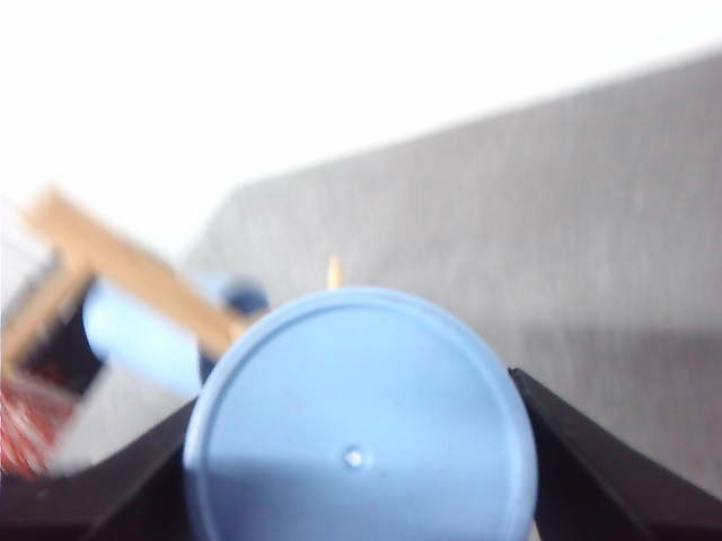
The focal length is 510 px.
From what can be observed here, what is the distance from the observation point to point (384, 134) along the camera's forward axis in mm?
835

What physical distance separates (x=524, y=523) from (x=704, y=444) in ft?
1.02

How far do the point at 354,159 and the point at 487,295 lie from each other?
0.43 metres

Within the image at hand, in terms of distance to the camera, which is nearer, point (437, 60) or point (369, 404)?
point (369, 404)

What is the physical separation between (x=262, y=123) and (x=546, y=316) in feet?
2.27

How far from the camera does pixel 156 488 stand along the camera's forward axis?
76 millimetres

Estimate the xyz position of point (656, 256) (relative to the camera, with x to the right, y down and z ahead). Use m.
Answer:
(0.232, -0.010, 0.418)

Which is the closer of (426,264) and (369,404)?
(369,404)

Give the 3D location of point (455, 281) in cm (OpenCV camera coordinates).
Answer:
(9.0, 1.3, 54.1)

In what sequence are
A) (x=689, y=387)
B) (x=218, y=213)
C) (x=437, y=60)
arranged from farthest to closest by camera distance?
(x=218, y=213) → (x=437, y=60) → (x=689, y=387)

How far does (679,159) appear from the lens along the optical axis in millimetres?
463

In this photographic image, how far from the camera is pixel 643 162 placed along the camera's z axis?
48.5cm

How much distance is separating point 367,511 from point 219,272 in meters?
0.87

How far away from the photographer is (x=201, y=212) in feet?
4.53

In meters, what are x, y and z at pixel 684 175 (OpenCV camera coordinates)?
(0.274, -0.082, 0.449)

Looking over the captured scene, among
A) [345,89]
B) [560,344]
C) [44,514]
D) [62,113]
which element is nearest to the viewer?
[44,514]

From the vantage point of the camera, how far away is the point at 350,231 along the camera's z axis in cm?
72.7

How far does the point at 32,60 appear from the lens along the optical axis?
112.0cm

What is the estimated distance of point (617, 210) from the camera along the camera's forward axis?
47.0 cm

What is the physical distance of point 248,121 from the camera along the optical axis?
37.90 inches

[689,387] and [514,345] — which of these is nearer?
[689,387]

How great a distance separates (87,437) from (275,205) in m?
0.49

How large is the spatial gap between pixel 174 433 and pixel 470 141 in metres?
0.64
